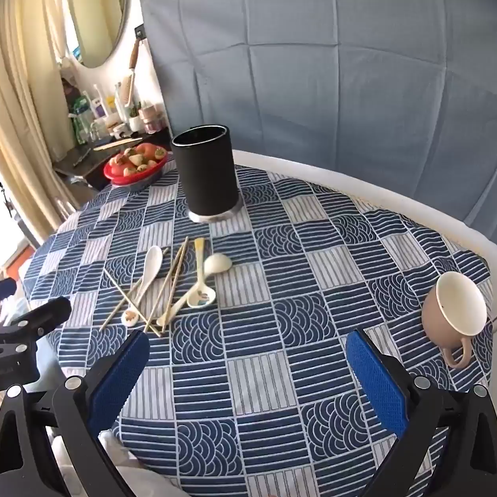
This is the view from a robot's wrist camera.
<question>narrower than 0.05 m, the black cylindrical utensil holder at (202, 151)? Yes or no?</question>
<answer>No</answer>
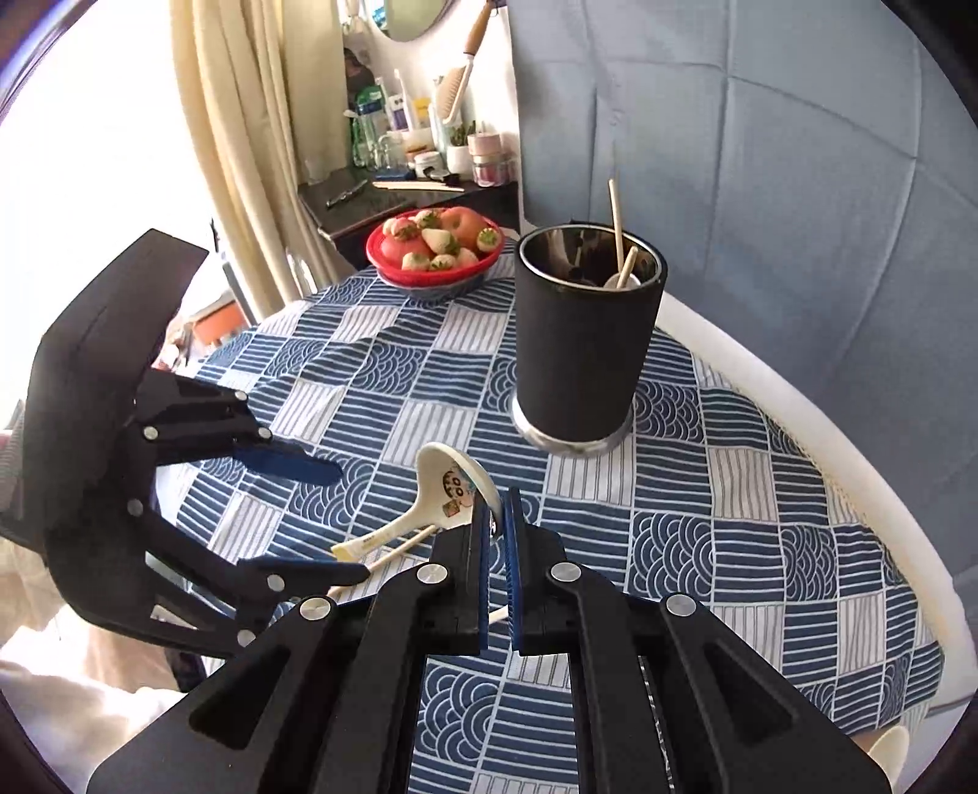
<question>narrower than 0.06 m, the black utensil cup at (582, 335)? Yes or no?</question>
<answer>No</answer>
